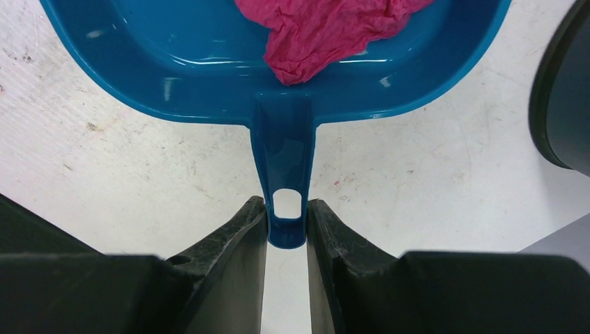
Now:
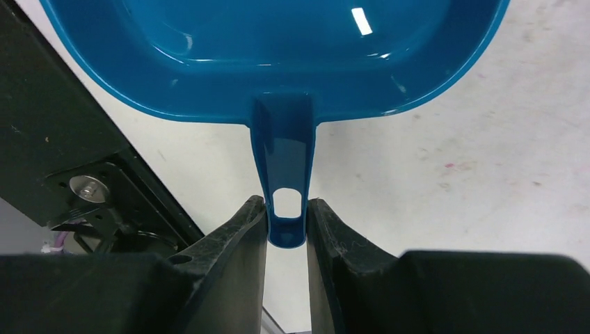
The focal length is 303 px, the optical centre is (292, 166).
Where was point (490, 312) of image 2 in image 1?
on the gripper
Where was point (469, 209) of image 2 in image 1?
[375, 207]
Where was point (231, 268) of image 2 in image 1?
on the gripper
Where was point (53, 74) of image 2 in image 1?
[25, 223]
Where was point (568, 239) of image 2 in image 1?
[470, 201]
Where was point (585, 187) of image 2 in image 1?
[447, 161]
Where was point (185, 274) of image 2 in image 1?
on the gripper
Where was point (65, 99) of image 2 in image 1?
[40, 237]
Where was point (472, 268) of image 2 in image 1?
on the gripper
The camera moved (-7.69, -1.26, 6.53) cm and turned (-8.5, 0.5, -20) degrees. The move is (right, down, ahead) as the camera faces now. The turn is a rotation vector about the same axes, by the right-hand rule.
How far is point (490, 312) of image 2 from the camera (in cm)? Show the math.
In image 1: it moves with the camera, so can't triangulate
Depth by eye ≈ 3.0 cm
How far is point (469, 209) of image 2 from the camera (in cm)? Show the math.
In image 1: (375, 207)
Lens distortion: small
Corrected for the turn = (375, 207) rotated by (8.5, -0.5, 20) degrees = (360, 188)
Disparity in x = 360 - 469 = -109 px
Pixels from centre = 360 - 292 = 68 px
Depth = (focal length × move right - pixels from centre × move ahead) / disparity = (303 × (-7.69) - 68 × 6.53) / (-109) = (-2330.07 - 444.04) / (-109) = -2774.11 / (-109) = 25.5 cm
